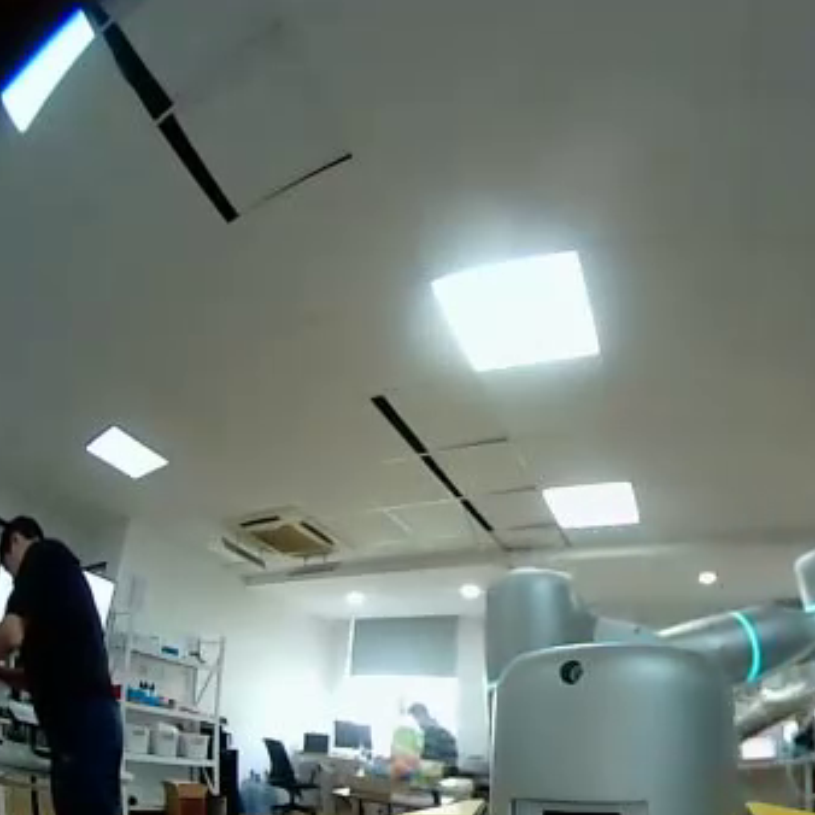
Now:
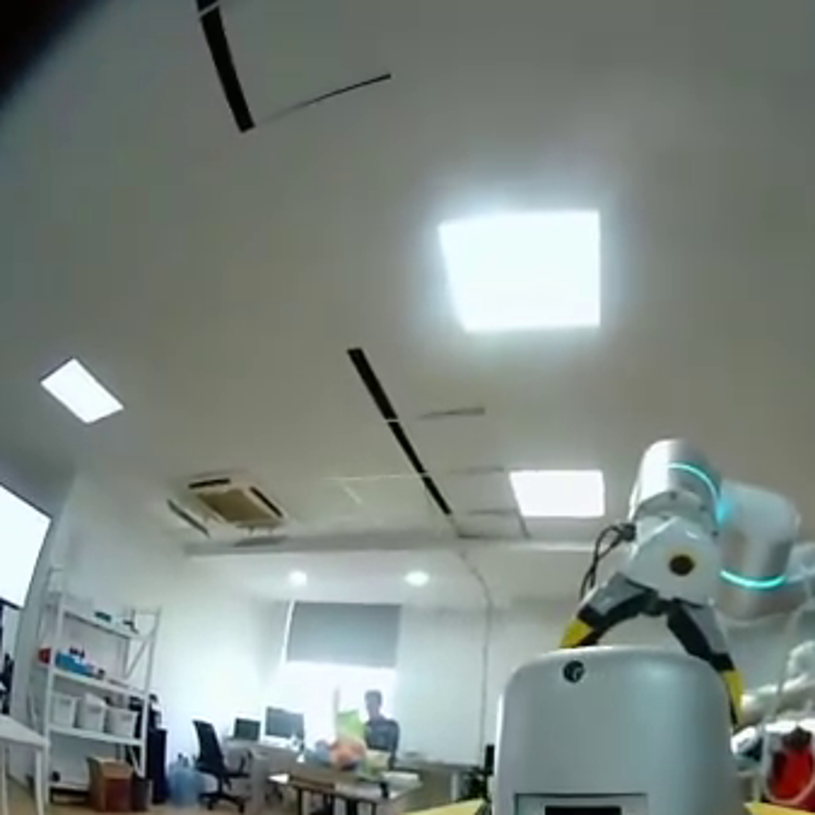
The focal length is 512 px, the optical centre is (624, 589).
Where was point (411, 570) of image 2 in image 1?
[463, 583]
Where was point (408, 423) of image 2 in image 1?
[438, 455]
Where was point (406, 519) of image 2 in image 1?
[451, 539]
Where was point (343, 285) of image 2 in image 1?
[355, 343]
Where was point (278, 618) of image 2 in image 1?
[340, 636]
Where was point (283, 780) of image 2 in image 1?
[345, 792]
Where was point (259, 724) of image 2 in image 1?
[327, 737]
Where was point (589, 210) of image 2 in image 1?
[568, 249]
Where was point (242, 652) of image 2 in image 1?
[307, 670]
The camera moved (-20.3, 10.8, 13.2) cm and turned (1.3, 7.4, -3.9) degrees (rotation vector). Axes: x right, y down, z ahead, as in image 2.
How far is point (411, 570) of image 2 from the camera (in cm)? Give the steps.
Same point in image 1: (463, 583)
Lens distortion: too large to triangulate
Estimated depth: about 434.9 cm
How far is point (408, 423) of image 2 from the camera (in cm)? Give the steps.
Same point in image 1: (438, 455)
Lens distortion: too large to triangulate
Estimated depth: about 259.4 cm
